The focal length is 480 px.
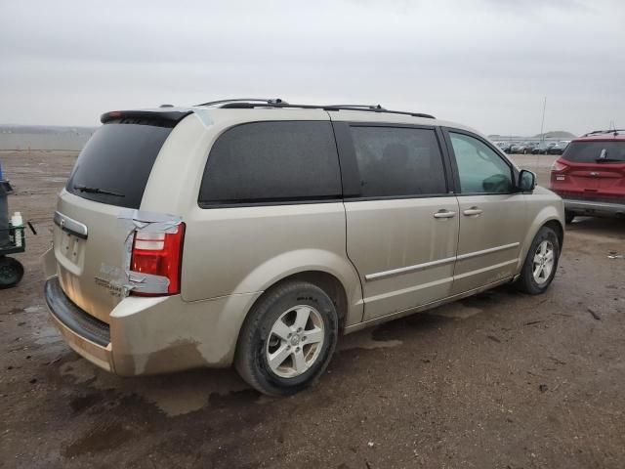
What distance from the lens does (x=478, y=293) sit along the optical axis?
186 inches

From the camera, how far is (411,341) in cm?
390

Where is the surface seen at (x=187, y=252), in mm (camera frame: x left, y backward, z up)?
(635, -2461, -92)

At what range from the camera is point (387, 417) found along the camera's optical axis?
285 centimetres

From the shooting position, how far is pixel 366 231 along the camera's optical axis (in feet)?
10.5

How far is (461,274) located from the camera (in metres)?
4.01

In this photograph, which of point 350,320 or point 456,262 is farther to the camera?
point 456,262

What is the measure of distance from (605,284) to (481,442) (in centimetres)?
377

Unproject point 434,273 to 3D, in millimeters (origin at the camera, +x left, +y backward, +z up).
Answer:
(-946, -3752, -300)

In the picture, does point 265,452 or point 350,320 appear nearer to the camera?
point 265,452

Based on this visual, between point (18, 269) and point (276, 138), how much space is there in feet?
12.0

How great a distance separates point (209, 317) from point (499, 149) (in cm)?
318

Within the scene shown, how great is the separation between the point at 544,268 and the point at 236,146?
3780mm

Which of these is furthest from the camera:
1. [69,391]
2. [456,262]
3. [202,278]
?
[456,262]

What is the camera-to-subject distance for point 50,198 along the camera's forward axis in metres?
11.9

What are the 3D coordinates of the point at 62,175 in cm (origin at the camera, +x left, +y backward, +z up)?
(984, -1902, 233)

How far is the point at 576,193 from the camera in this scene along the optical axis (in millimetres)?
8344

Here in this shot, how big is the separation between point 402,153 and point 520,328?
1911 mm

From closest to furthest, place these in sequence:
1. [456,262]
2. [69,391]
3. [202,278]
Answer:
[202,278]
[69,391]
[456,262]

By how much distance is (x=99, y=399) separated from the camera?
3021 millimetres

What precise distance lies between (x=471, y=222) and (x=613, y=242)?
16.9 feet

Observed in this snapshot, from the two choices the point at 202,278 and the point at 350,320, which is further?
the point at 350,320

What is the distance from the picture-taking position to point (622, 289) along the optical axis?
209 inches
